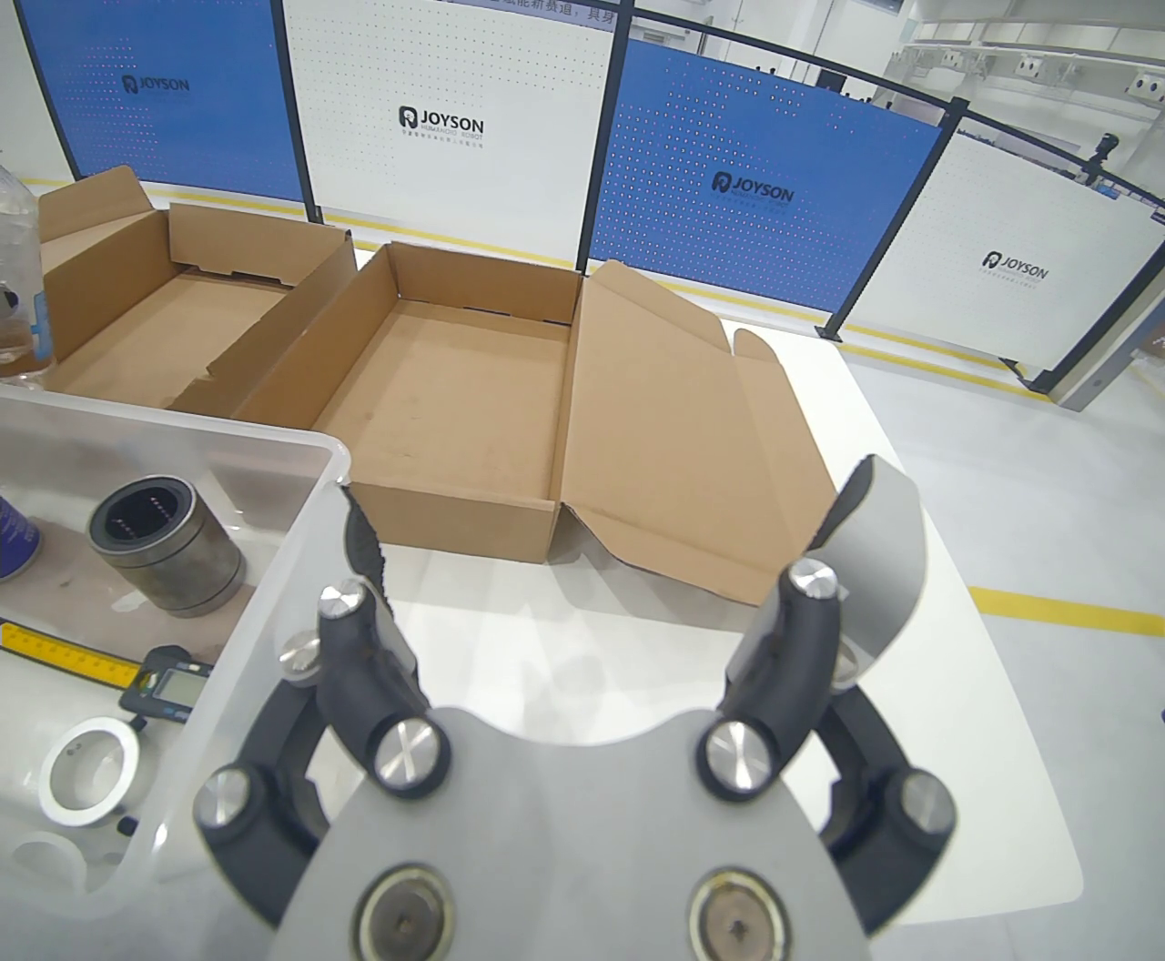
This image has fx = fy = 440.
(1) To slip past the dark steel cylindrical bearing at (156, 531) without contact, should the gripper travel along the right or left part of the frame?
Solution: right
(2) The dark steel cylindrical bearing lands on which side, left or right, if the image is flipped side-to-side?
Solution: right
